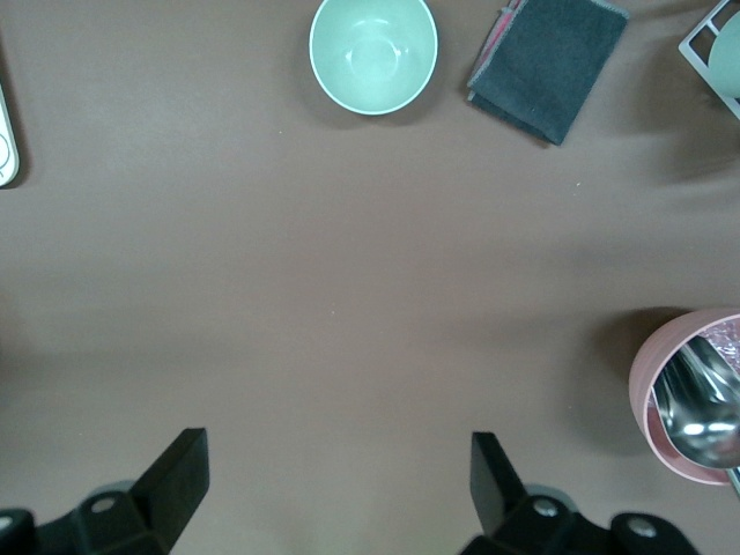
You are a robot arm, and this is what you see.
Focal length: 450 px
- If you measured straight from point column 411, row 408 to point column 528, row 209 with a ruler, what would you get?
1. 7 centimeters
2. 28 centimeters
3. 4 centimeters
4. 14 centimeters
- 2. 28 centimeters
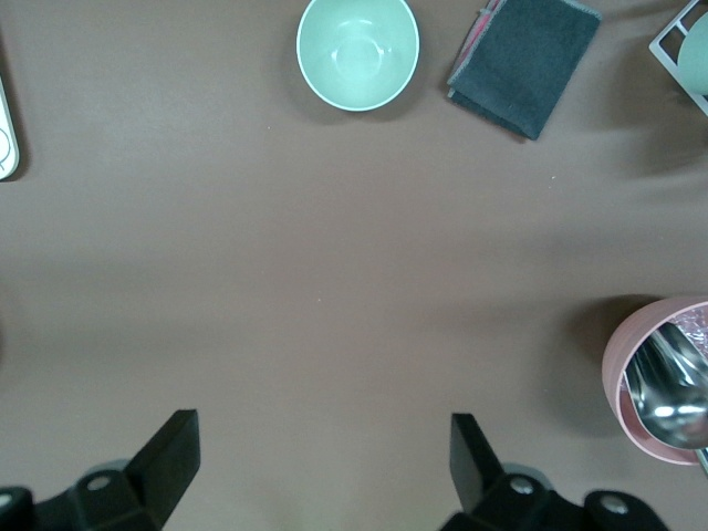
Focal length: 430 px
- If you measured straight from point column 448, row 230 to point column 535, row 410 with a ruler, what would you get?
1. 110 centimeters
2. 69 centimeters
3. 28 centimeters
4. 44 centimeters
- 3. 28 centimeters
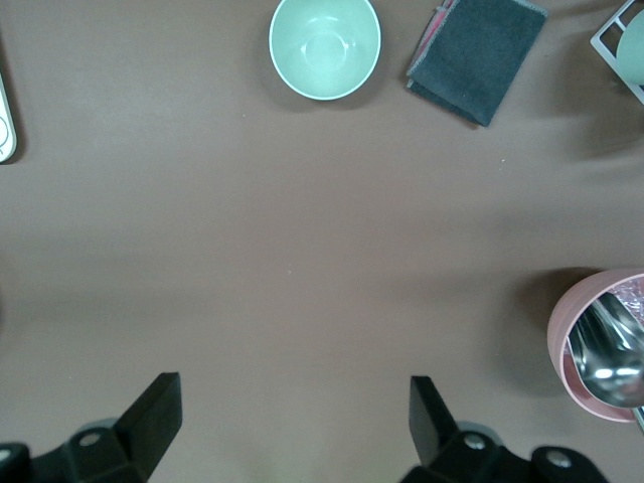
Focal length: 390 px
- If you measured straight from point column 604, row 152 to point column 336, row 76 with a ruler, what would you get?
1. 35 centimeters
2. 61 centimeters
- 1. 35 centimeters
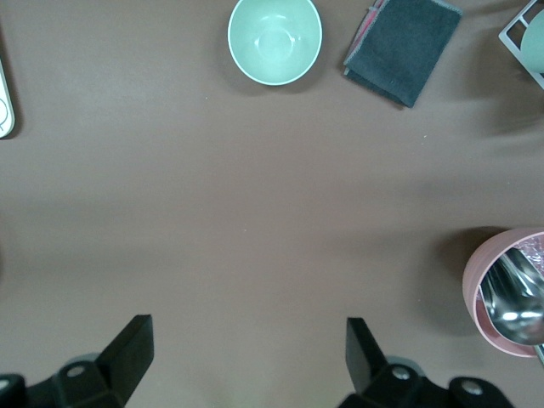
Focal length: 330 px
- If you measured straight from point column 314, row 359 to point column 361, row 81 with a ruler, what would you get?
1. 100 centimeters
2. 48 centimeters
- 2. 48 centimeters
